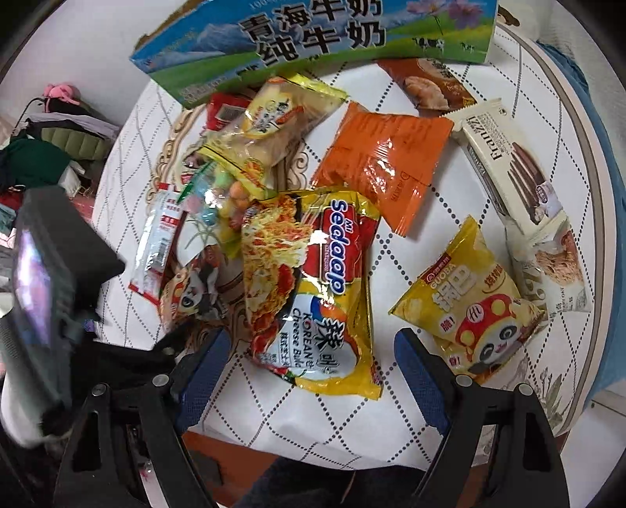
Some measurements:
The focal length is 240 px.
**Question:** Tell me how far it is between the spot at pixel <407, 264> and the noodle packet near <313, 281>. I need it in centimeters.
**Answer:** 6.2 cm

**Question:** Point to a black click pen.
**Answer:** No black click pen in this image

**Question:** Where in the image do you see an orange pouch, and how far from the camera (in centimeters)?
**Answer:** <379, 160>, 15.1 cm

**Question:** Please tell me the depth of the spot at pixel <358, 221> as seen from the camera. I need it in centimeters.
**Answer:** 15.5 cm

